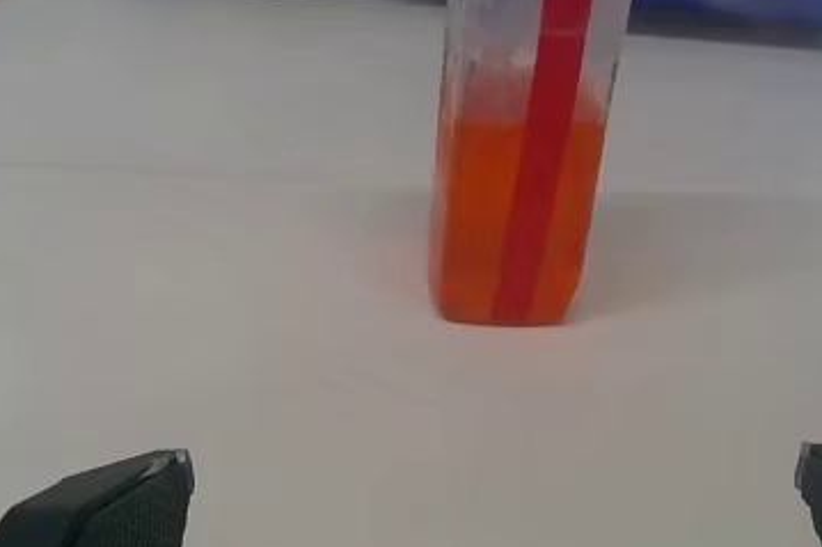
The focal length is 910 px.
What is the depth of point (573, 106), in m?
0.230
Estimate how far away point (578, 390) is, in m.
0.244
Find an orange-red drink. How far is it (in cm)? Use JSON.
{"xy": [511, 223], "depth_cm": 24.6}
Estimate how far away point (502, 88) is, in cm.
22.7
